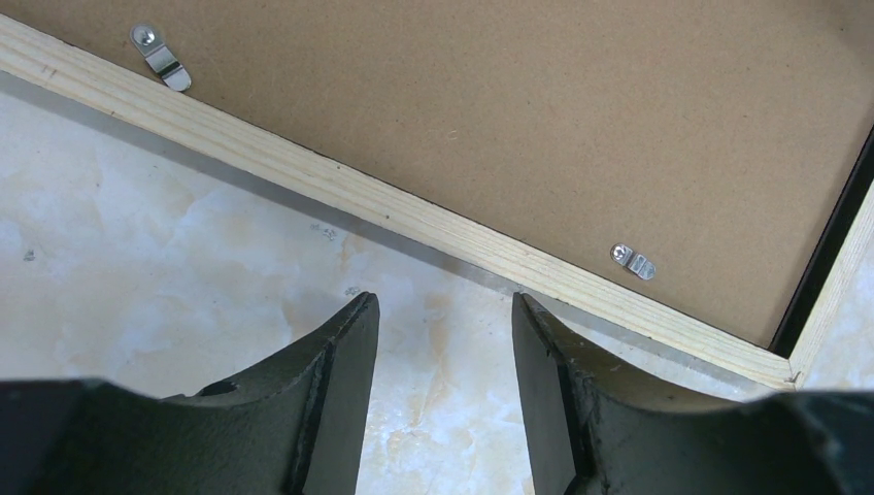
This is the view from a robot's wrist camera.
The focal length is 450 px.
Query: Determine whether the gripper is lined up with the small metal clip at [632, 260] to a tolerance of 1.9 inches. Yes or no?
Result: No
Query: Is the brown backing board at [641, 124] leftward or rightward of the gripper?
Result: right
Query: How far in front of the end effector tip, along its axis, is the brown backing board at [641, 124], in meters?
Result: 0.074
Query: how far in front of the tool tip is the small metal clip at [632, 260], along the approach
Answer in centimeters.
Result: 3.6
